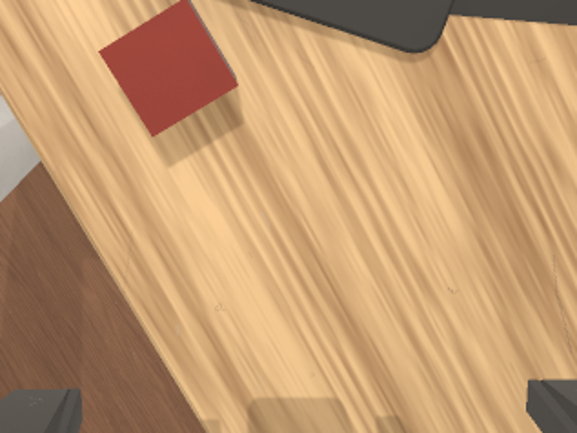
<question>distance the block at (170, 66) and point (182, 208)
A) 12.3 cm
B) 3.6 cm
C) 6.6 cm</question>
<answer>C</answer>
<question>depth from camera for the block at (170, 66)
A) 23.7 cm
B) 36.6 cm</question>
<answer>A</answer>
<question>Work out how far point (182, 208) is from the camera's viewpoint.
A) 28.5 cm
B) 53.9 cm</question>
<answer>A</answer>
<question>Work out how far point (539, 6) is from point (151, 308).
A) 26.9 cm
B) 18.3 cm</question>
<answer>B</answer>
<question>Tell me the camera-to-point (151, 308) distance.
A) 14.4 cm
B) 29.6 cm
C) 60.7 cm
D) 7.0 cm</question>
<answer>B</answer>
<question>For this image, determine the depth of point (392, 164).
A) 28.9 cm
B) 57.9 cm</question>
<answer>A</answer>
